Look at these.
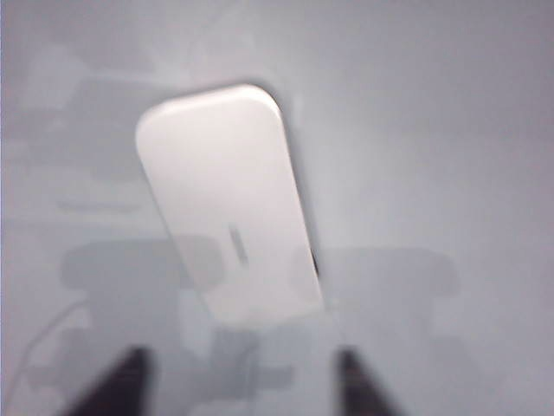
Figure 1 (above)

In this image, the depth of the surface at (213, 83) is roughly 6.3 inches.
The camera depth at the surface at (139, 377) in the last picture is 3.6 inches.
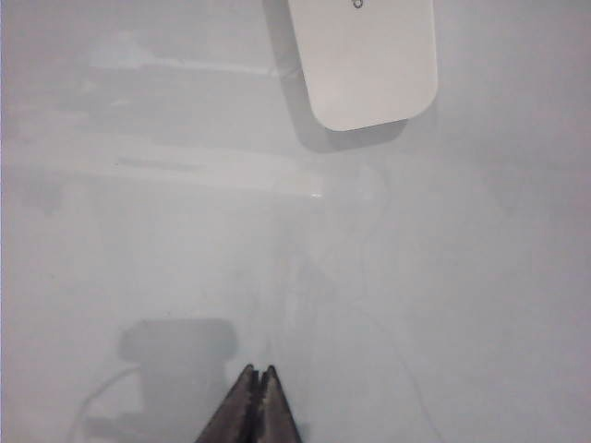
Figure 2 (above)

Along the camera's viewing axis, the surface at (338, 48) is 7.8 inches out.
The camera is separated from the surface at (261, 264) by 10.7 inches.
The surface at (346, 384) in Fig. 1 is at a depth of 3.5 inches.
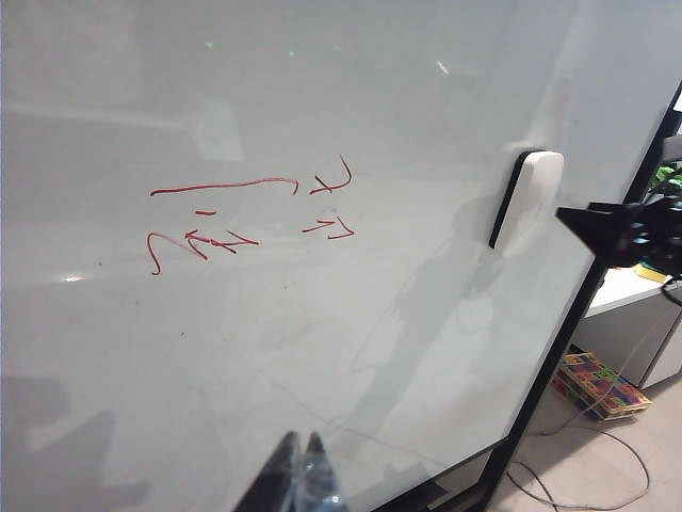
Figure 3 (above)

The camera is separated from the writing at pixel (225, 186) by 13.6 inches.
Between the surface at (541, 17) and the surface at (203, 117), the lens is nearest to the surface at (203, 117).
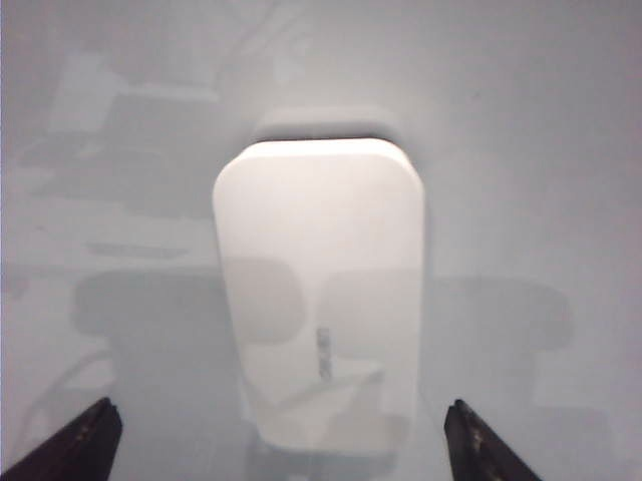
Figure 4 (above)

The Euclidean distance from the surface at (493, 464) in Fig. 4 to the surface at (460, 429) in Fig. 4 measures 0.4 inches.
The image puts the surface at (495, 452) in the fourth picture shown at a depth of 3.2 inches.
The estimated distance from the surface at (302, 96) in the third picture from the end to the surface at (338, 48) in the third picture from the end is 1.4 inches.
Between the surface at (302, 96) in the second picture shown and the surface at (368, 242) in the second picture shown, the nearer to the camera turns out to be the surface at (302, 96) in the second picture shown.
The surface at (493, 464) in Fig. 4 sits 3.1 inches from the camera.
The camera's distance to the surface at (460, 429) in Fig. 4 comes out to 3.5 inches.
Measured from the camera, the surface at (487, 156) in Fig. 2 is 9.5 inches away.
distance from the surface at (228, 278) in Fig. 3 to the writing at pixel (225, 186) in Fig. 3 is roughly 3.1 inches
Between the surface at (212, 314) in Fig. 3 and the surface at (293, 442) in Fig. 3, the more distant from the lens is the surface at (293, 442) in Fig. 3.
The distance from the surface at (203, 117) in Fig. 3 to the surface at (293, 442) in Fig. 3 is 14.7 inches.
